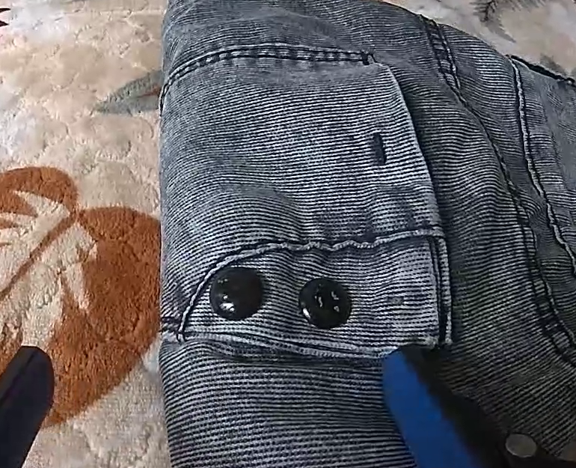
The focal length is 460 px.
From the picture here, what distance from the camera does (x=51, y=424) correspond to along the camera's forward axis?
0.122 metres

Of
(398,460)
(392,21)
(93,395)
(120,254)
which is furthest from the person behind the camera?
(392,21)

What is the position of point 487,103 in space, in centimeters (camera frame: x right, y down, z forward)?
(9.5, -5.9, 19.6)

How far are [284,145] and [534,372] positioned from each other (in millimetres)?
104

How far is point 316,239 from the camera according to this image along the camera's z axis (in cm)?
12.8

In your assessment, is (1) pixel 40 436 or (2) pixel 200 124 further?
(2) pixel 200 124

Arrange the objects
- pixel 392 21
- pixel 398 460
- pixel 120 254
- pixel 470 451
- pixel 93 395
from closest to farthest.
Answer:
pixel 470 451, pixel 398 460, pixel 93 395, pixel 120 254, pixel 392 21

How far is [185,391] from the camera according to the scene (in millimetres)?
110

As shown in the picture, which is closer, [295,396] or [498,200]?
[295,396]

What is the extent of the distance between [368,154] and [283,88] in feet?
0.129

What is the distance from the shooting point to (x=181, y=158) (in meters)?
0.147

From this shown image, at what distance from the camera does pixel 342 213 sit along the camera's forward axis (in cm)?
13.2

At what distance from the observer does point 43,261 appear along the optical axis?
0.511 ft

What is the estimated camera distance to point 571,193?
0.571 feet

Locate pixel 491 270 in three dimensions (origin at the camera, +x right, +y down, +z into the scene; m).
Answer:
(0.063, 0.011, 0.132)

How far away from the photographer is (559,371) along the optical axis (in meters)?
0.118

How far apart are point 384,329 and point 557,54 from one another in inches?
14.82

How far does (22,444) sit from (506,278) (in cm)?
14.0

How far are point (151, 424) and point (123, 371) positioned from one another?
0.068ft

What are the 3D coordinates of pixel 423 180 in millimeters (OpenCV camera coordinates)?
(42, -16, 136)

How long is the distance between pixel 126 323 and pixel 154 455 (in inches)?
1.86

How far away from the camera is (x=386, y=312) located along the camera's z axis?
12.0 centimetres

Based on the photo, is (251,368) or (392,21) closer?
(251,368)
